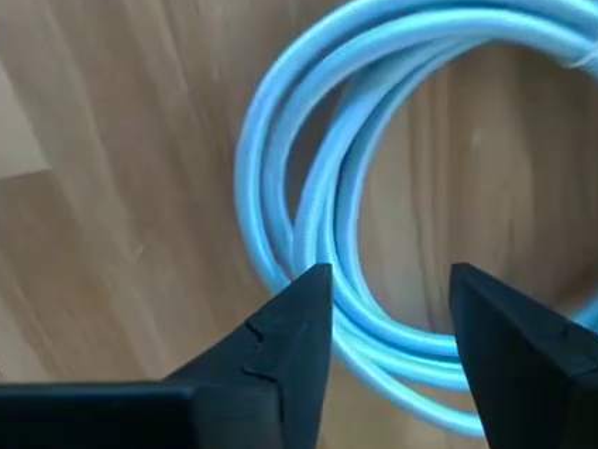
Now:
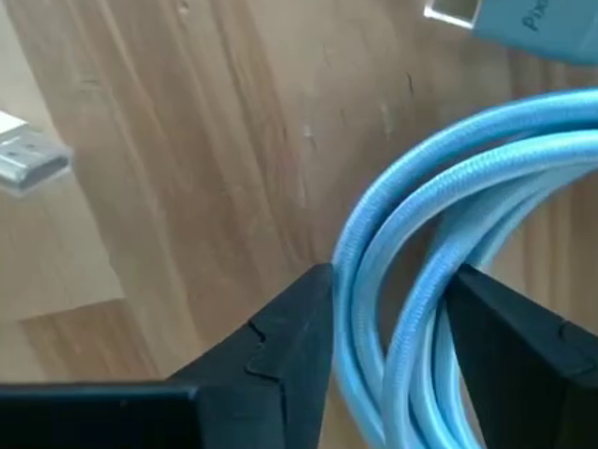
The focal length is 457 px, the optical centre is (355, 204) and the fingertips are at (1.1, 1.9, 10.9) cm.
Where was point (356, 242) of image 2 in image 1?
[266, 113]
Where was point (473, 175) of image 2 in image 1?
[372, 46]
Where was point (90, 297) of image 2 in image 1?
[14, 167]
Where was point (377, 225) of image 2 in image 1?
[286, 94]
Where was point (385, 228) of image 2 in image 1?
[294, 98]
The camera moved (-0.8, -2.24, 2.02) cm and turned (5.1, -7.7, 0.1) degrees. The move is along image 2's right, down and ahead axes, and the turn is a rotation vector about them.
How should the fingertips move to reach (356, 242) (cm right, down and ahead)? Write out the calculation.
Match in image 1: (266, 113)
Lens distortion: small
Corrected for the turn = (266, 113) rotated by (-5.1, 7.7, -0.1) degrees = (329, 156)
Disparity in y = 156 − 242 = -86 px
Pixels from centre = 156 − 204 = -48 px
Depth = (focal length × move down − pixels from centre × move ahead) ÷ disparity = (457 × (-2.24) − (-48) × 2.02) ÷ (-86) = (-1023.68 − (-96.96)) ÷ (-86) = -926.72 ÷ (-86) = 10.8 cm
Right of the camera = (x − centre x) × depth ÷ focal length = (356 − 355) × 10.8 ÷ 457 = 0.0 cm
Down from the camera = (y − centre y) × depth ÷ focal length = (242 − 204) × 10.8 ÷ 457 = 0.9 cm
Offset = (right, down, depth) − fingertips = (0.0, 0.9, 10.8) − (1.1, 1.9, 10.9) = (-1.1, -1.0, -0.1) cm
Is that point where the fingertips would close? yes
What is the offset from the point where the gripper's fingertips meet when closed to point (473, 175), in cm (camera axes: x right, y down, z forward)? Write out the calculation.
Match in image 1: (372, 46)
Lens distortion: small
Corrected for the turn = (372, 46) rotated by (-5.1, 7.7, -0.1) degrees = (433, 88)
Disparity in y = 88 − 175 = -87 px
Pixels from centre = 88 − 204 = -116 px
Depth = (focal length × move down − pixels from centre × move ahead) ÷ disparity = (457 × (-2.24) − (-116) × 2.02) ÷ (-87) = (-1023.68 − (-234.32)) ÷ (-87) = -789.36 ÷ (-87) = 9.1 cm
Right of the camera = (x − centre x) × depth ÷ focal length = (473 − 355) × 9.1 ÷ 457 = 2.3 cm
Down from the camera = (y − centre y) × depth ÷ focal length = (175 − 204) × 9.1 ÷ 457 = -0.6 cm
Offset = (right, down, depth) − fingertips = (2.3, -0.6, 9.1) − (1.1, 1.9, 10.9) = (1.2, -2.5, -1.8) cm
Is that point where the fingertips would close? no
